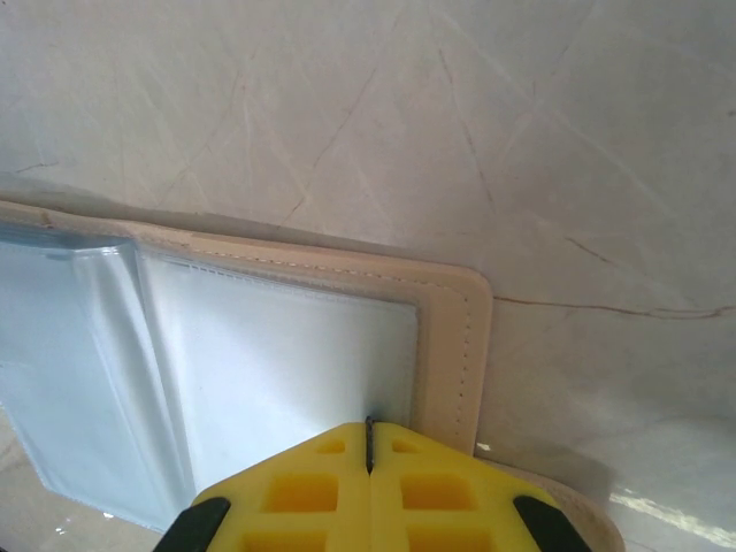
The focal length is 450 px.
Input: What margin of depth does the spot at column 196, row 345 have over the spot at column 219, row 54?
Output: 30 mm
